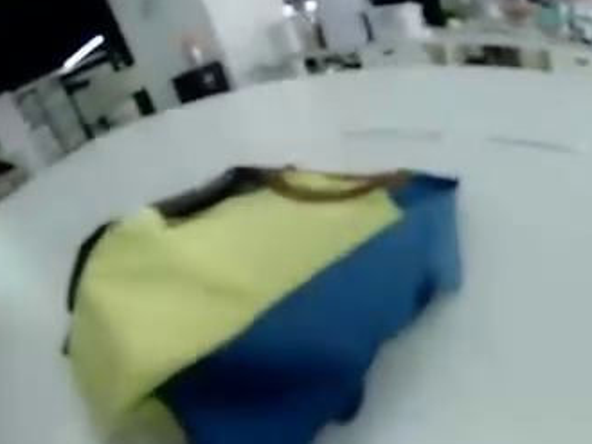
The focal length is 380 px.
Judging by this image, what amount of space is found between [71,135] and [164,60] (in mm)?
3557

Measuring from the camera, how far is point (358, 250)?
0.165 m

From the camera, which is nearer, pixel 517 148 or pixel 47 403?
pixel 47 403

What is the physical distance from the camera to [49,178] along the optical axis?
109.1 cm

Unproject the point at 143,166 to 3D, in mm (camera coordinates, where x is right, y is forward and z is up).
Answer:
(-276, 658, 114)

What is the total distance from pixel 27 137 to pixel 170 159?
581.5cm

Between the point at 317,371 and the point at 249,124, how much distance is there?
61.9cm

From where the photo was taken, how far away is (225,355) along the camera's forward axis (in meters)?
0.124

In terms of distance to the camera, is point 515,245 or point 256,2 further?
point 256,2

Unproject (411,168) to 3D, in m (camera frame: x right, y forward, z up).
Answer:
(0.108, 0.344, 0.054)

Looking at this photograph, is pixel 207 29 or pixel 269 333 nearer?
pixel 269 333

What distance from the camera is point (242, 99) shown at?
1051 mm

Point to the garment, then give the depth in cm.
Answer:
(207, 283), 17.4 cm

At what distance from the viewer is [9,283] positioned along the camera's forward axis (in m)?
0.379

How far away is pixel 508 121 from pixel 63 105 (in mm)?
6462

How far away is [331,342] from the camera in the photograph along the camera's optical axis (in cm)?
13.0

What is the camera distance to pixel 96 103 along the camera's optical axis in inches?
206.92

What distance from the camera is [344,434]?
13.1 cm
